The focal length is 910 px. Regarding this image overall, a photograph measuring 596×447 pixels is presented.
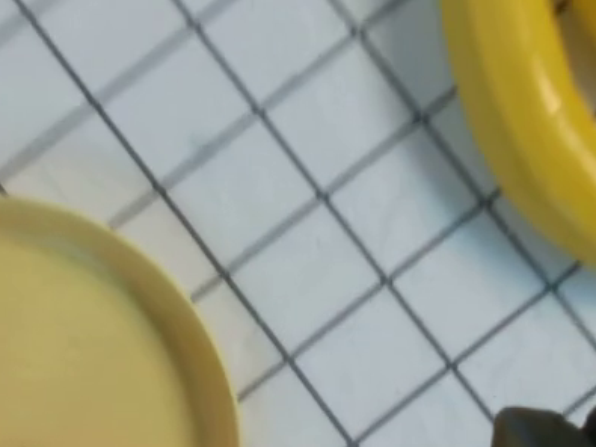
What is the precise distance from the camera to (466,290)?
35.8cm

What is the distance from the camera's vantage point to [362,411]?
0.350 m

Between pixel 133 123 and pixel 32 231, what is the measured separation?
58mm

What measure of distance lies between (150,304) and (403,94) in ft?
0.420

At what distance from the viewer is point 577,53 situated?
371 millimetres

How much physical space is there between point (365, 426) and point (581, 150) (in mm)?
127

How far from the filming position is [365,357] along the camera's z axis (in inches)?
13.88

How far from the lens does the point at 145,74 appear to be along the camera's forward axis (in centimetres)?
36.0

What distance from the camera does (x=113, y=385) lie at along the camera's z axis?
341 millimetres

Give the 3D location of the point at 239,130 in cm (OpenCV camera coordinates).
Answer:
(-2.3, -3.6, 35.8)

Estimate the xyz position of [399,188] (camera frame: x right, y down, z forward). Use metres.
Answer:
(0.039, -0.014, 0.360)

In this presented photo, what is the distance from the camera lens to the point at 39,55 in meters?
0.358

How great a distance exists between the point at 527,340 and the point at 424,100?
3.95 inches

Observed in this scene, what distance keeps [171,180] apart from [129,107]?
0.033 m

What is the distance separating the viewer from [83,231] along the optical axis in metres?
0.339

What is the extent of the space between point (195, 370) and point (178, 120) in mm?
98

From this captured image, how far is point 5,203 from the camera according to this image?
336mm

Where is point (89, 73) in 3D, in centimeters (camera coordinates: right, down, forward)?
(-8.2, -5.9, 35.8)
